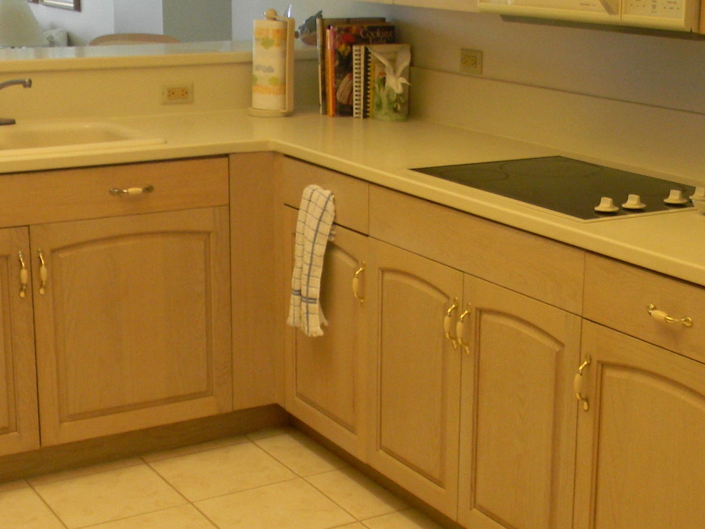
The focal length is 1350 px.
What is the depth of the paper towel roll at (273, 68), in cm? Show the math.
Edge pixels: (273, 9), (272, 116)
True size ≈ 34.7 cm
Size in pixels = √((273 − 272)² + (116 − 9)²) = 107 px
Depth = focal length × true size / size in pixels = 1350 × 34.7 / 107 = 437.8 cm
